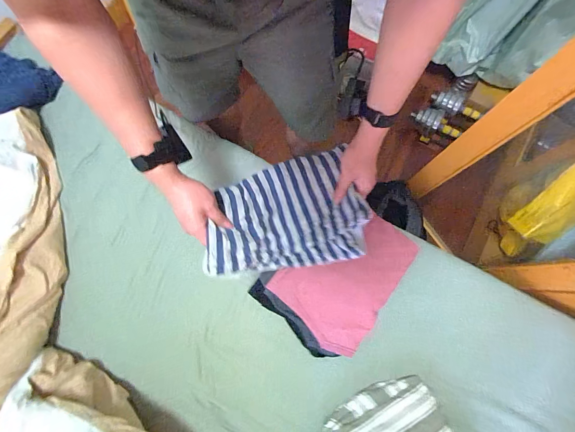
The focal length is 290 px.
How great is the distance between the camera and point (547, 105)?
494mm

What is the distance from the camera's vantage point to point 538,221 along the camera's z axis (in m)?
0.79

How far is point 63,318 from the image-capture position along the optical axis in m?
0.77

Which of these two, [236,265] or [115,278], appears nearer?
[236,265]

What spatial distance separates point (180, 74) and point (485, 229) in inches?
48.57

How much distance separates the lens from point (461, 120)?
1354 millimetres

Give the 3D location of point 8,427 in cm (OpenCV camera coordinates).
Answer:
(-54.0, 41.0, 56.6)

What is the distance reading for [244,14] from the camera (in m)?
0.50

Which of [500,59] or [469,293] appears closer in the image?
[469,293]

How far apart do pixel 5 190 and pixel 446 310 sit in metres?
1.18

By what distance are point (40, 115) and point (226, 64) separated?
62.0 cm

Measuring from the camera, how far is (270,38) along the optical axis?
59.6cm

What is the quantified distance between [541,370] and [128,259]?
1.08 meters

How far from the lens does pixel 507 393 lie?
707mm

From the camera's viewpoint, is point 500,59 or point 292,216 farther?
point 500,59

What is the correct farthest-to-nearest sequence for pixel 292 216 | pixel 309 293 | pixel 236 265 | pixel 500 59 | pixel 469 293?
pixel 500 59 → pixel 469 293 → pixel 309 293 → pixel 292 216 → pixel 236 265

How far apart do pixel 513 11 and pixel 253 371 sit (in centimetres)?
147.7

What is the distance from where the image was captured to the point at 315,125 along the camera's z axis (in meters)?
0.79

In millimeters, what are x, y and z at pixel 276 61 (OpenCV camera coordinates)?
(-24, -345, 654)

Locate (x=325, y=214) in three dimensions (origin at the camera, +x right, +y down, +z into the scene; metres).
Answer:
(0.075, -0.003, 0.582)

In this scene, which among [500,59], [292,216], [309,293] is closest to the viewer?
[292,216]

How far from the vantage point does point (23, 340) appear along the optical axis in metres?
0.70

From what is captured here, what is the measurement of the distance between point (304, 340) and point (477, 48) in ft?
4.29
